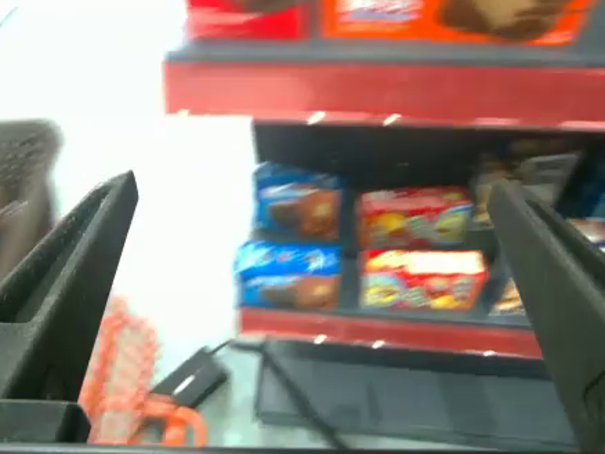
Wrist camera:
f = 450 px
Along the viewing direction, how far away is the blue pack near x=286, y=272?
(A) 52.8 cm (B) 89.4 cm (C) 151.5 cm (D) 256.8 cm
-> (A)
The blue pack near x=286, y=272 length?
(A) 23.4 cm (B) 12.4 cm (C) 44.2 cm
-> (B)
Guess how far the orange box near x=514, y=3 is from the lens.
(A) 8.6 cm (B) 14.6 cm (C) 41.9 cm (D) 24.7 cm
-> (D)
